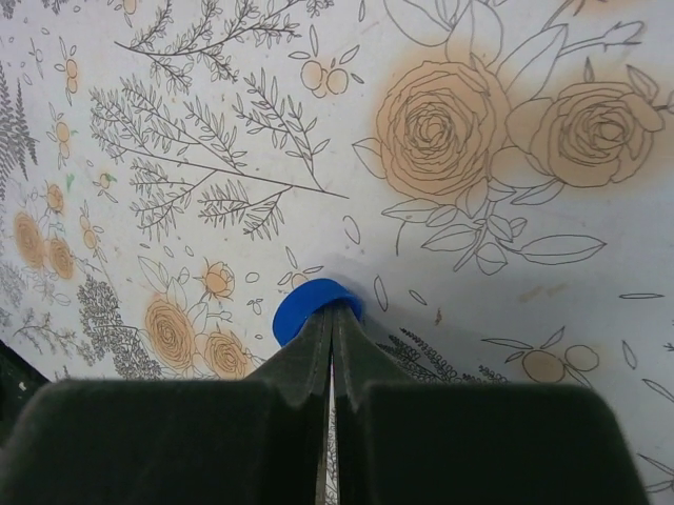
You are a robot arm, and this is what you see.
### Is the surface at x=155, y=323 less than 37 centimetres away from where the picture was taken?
yes

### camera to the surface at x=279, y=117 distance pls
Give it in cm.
15.1

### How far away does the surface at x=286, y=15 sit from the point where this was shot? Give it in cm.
14.0

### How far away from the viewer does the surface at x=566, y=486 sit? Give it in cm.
3.0

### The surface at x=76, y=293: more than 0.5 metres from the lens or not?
no

